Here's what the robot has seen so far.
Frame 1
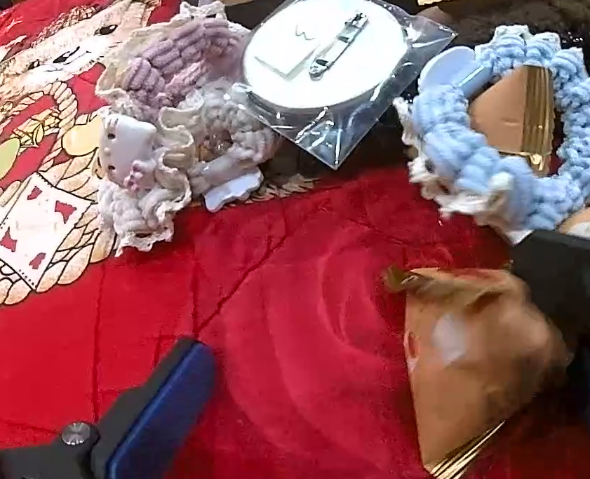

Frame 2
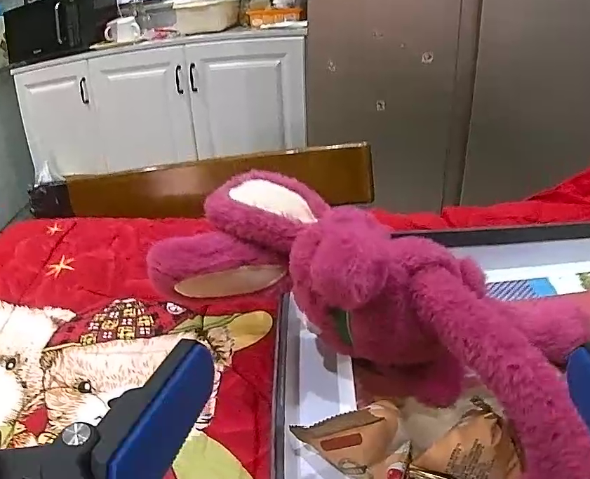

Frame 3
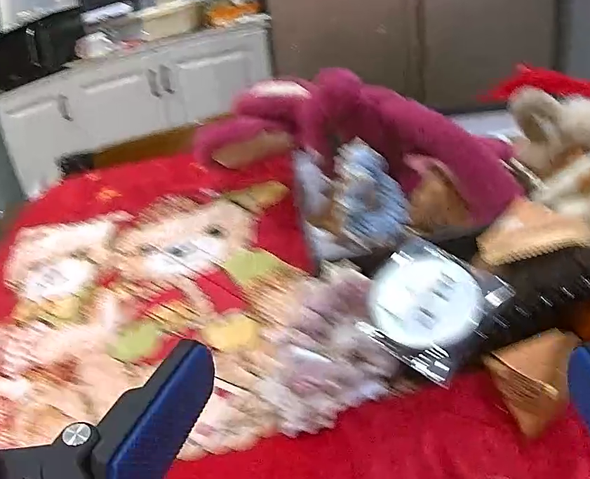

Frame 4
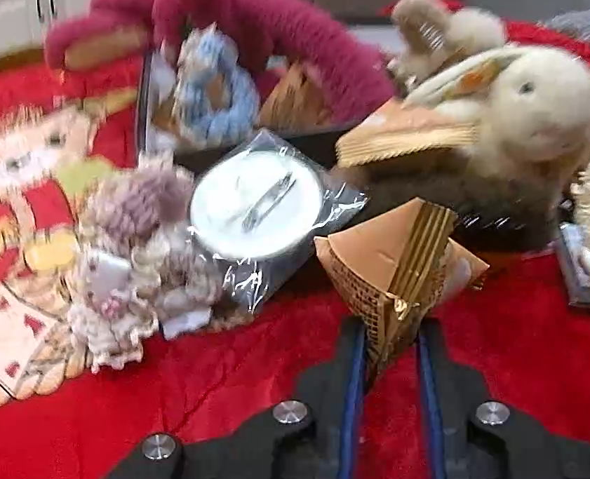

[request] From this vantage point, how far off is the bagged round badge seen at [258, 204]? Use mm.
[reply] Approx. 169 mm.
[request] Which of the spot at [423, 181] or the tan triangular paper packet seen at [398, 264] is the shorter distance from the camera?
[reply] The tan triangular paper packet seen at [398, 264].
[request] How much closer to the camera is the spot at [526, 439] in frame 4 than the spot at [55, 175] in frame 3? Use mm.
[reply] 1716 mm.
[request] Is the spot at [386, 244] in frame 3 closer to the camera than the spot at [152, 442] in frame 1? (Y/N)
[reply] N.
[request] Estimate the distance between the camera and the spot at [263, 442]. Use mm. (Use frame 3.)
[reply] Approx. 196 mm.
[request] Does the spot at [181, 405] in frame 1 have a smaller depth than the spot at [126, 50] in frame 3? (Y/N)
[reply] Y.
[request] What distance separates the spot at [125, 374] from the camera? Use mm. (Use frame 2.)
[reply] Approx. 260 mm.
